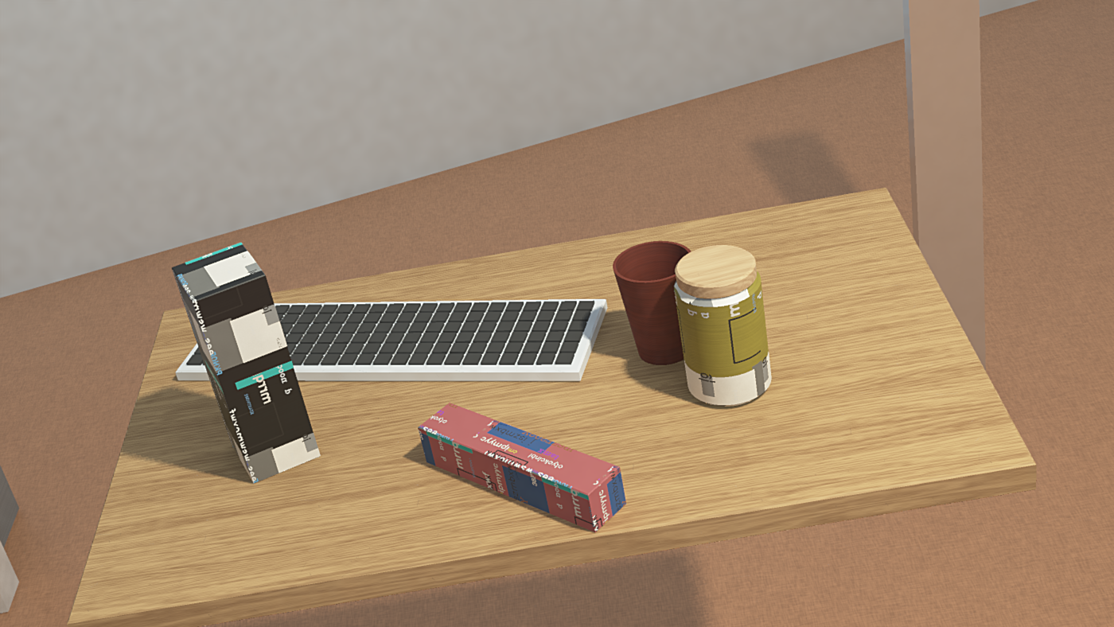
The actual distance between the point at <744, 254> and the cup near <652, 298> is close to 11 cm.
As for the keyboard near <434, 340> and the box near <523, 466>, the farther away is the keyboard.
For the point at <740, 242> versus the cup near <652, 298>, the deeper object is the point at <740, 242>.
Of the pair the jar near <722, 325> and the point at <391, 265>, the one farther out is the point at <391, 265>.
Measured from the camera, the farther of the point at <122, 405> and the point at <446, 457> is the point at <122, 405>.
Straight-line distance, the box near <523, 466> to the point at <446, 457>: 10 cm.
